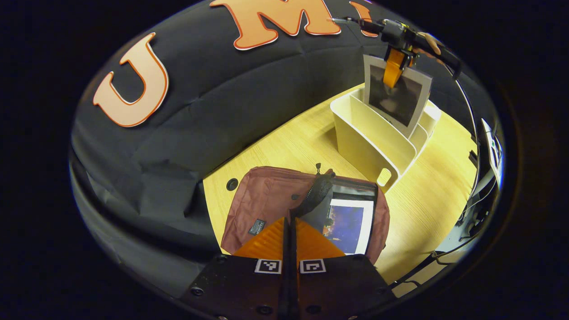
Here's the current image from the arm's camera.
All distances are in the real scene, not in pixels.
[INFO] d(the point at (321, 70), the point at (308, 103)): 7 inches
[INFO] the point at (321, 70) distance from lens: 18 inches
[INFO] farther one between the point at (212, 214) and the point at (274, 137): The point at (274, 137)
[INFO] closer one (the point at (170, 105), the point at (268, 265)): The point at (268, 265)
